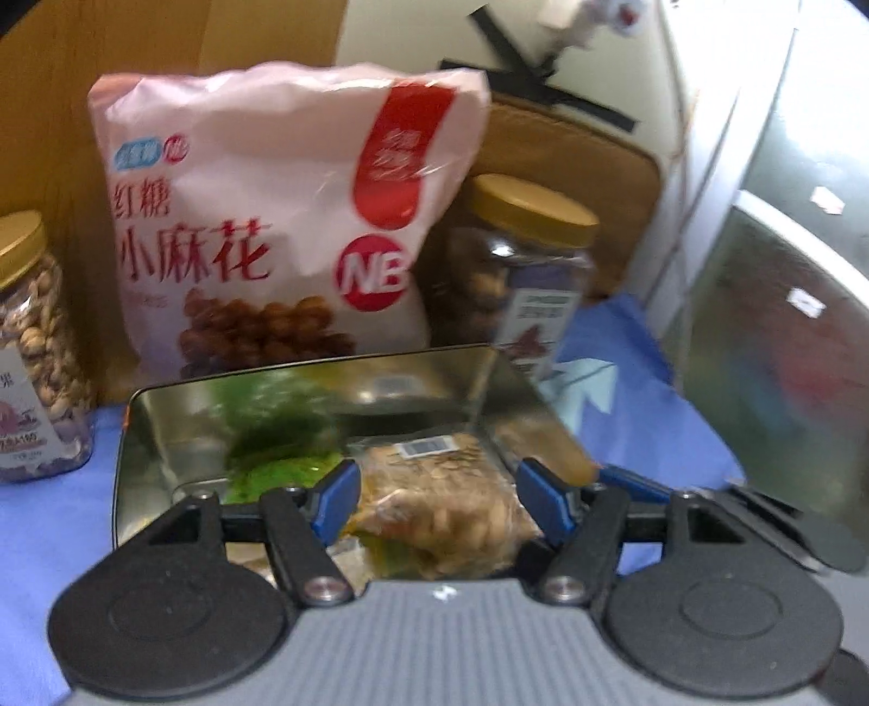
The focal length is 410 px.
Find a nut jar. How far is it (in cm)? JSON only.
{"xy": [520, 268], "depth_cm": 24.7}
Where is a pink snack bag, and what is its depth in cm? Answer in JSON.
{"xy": [276, 199], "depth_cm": 18.2}
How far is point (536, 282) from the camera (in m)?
0.25
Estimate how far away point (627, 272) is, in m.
0.48
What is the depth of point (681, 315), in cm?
44.6
